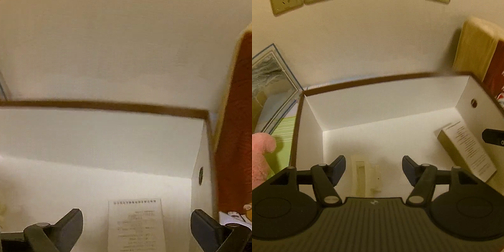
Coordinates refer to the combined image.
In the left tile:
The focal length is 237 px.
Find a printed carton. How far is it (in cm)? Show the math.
Position in the image: (136, 237)
Edge pixels: (108, 240), (165, 238)
Span in pixels = √((165 - 108)² + (240 - 238)²) = 57 px
Real span ≈ 5.8 cm
Depth = focal length · real span / span in pixels = 237 · 5.8 / 57 = 24.1 cm
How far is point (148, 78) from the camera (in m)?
0.42
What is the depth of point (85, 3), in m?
0.34
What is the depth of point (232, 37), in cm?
33.1
